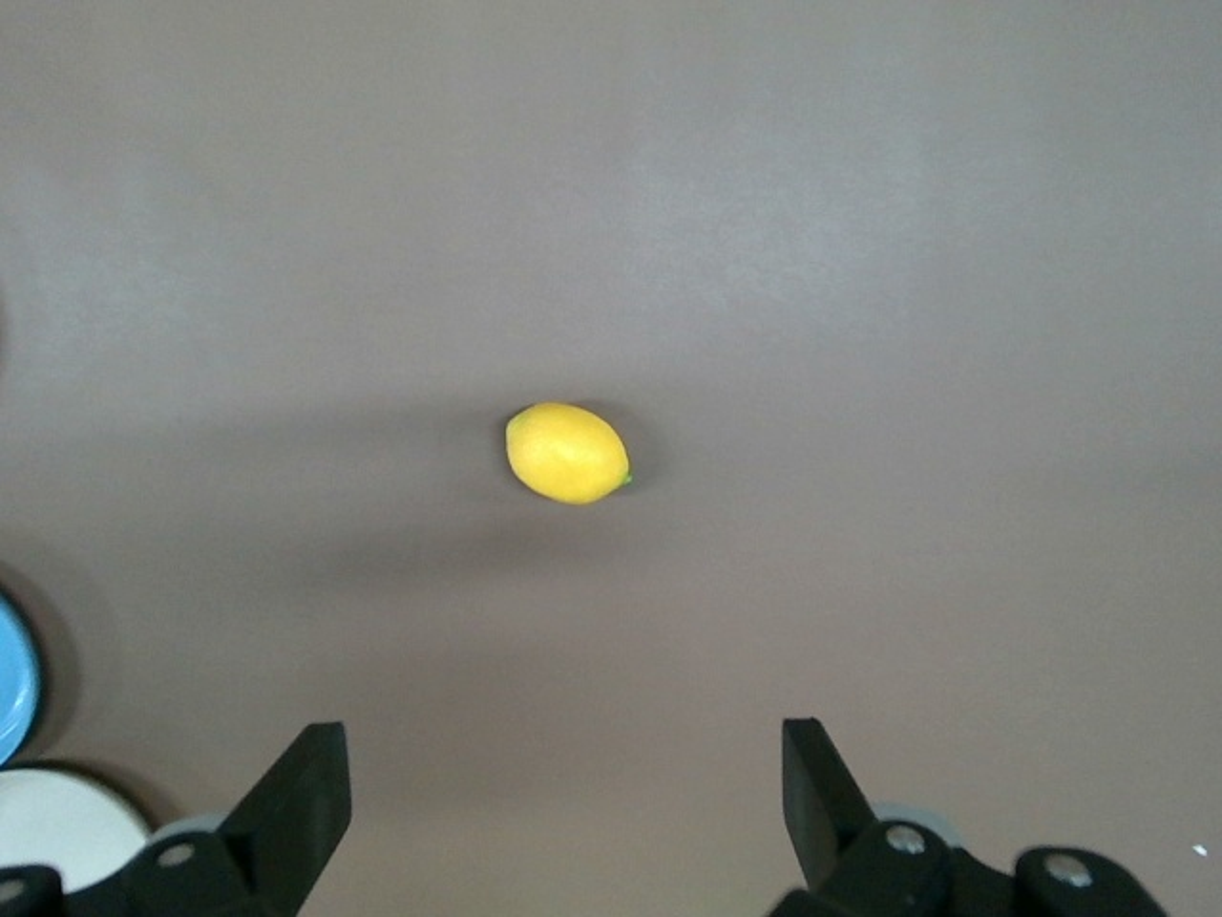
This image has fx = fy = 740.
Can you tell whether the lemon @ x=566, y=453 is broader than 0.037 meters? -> Yep.
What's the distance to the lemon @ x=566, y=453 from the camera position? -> Approximately 47.4 centimeters.
